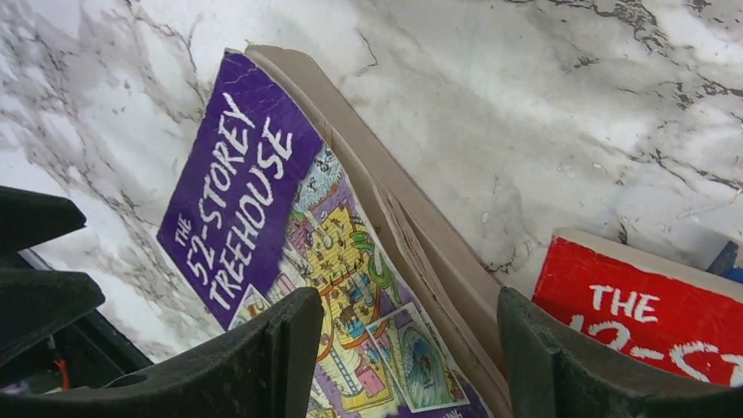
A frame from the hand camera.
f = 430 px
Query: Compute the lateral displacement of the blue book from the center of the fingertips. [centimeters]
Result: right by 9.9
Query: Where along the depth axis is the blue book, counting from the camera? [centimeters] Leave out the unit.
Result: 12.5
